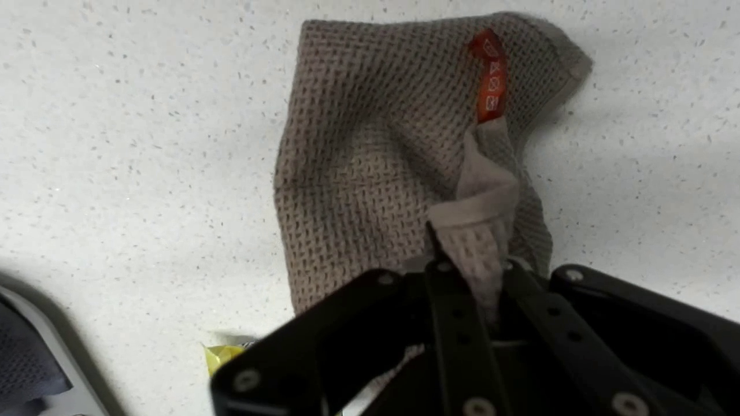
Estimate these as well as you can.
- Depth check: which is nearer the camera, the red tag at x=492, y=81 or the spot at pixel x=132, y=241?
= red tag at x=492, y=81
- Distance of the red tag at x=492, y=81 relative to the spot at pixel x=132, y=241, in cm? Leave out the unit.
= 27.2
- Give the range difference of the spot at pixel x=95, y=70 relative to the spot at pixel x=716, y=335. (Unit: cm) Leave out the unit.
= 15.6
- How far is the spot at pixel x=522, y=99 from me, looking through this camera, in cm? Leave out the unit.
= 22.4
- Which one is closer to the lens, the spot at pixel x=273, y=130 or the spot at pixel x=230, y=248, in this image?
= spot at pixel x=273, y=130
- Tell me if the spot at pixel x=573, y=177 is nearer to the camera than 60 centimetres. Return a boolean.
= True
- Distance, the spot at pixel x=230, y=248 to the spot at pixel x=522, y=99, in cm? Leave out the unit.
= 22.3
